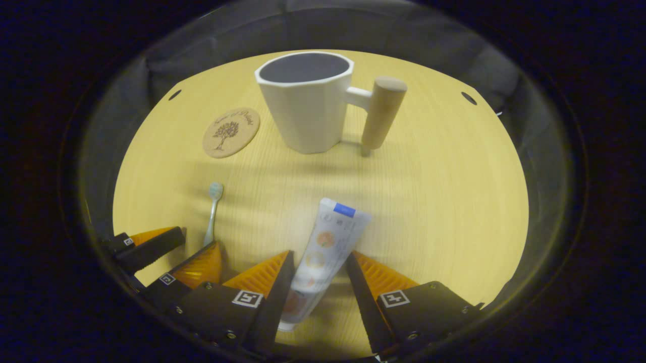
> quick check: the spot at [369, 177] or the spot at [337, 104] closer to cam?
Of the spot at [369, 177] and the spot at [337, 104], the shallower in depth is the spot at [337, 104].
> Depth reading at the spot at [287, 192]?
From the viewpoint of this photo, the spot at [287, 192] is 17.1 cm away.
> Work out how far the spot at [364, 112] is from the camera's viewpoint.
Measured from the camera, the spot at [364, 112] is 20.0 cm away.
